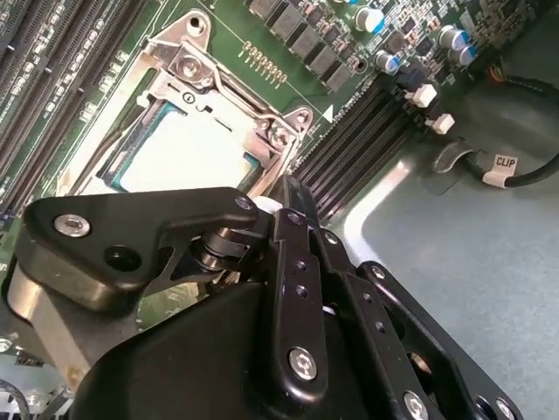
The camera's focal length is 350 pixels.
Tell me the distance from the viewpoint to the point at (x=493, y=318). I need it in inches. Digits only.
5.1
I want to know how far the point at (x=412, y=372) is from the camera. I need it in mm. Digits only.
74
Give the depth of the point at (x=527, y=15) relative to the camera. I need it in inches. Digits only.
6.1
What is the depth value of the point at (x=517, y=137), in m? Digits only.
0.147
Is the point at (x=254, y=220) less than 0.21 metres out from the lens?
Yes.
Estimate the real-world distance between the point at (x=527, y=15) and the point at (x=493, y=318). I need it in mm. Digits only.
136
